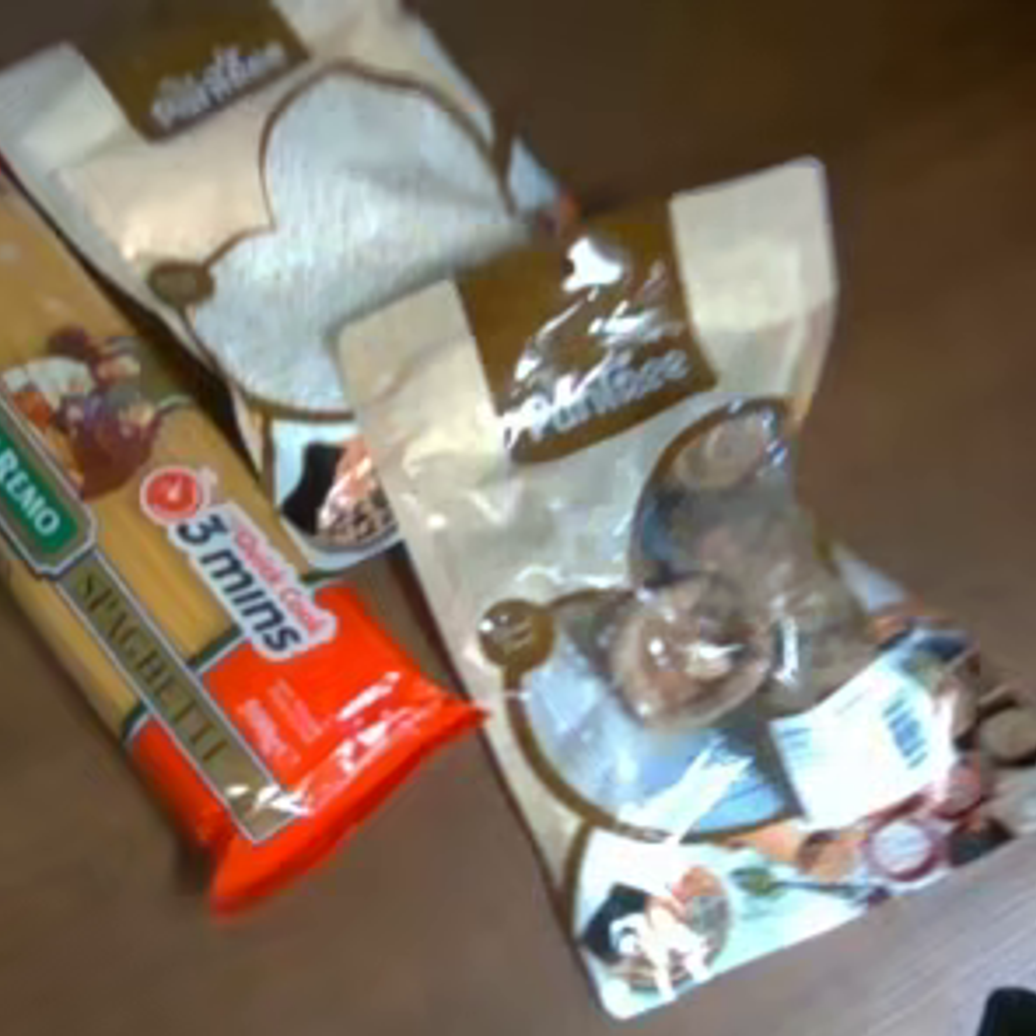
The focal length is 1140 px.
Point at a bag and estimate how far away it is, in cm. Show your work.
Location: (764, 747)
Endpoints: (569, 243), (836, 920)
Apparent span = √((836 - 569)² + (920 - 243)²) = 728 px
Physical span ≈ 22.2 cm
Distance from the camera = focal length · physical span / apparent span = 1140 · 22.2 / 728 = 34.8 cm
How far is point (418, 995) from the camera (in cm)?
34.6
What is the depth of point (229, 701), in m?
0.334
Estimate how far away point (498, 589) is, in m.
0.355
